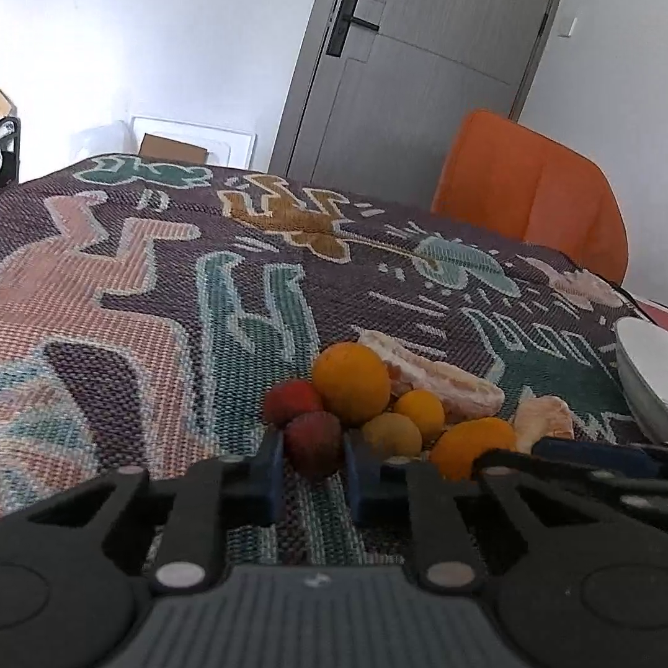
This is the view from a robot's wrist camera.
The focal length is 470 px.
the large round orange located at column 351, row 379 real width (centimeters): 3.1
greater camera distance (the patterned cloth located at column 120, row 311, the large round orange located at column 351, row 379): patterned cloth
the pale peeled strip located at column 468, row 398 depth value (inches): 8.7
